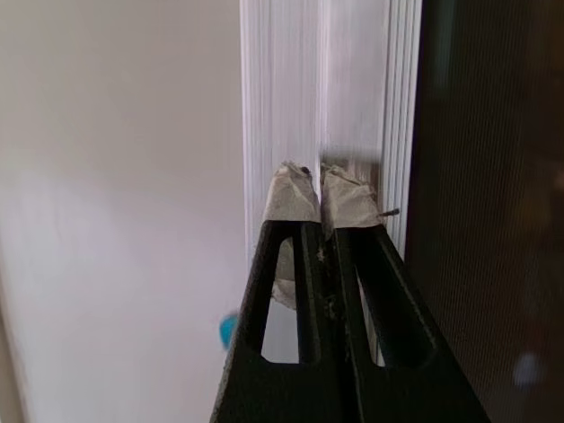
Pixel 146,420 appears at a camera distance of 27.2 inches.
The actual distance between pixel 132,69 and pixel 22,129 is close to 7.8 inches.
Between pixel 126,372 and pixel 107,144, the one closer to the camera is pixel 107,144.
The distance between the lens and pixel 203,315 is 22.9 inches.
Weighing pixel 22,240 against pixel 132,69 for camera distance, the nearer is pixel 132,69.
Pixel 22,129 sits 25.3 inches from the camera.
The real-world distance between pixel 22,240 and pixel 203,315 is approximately 11.3 inches.
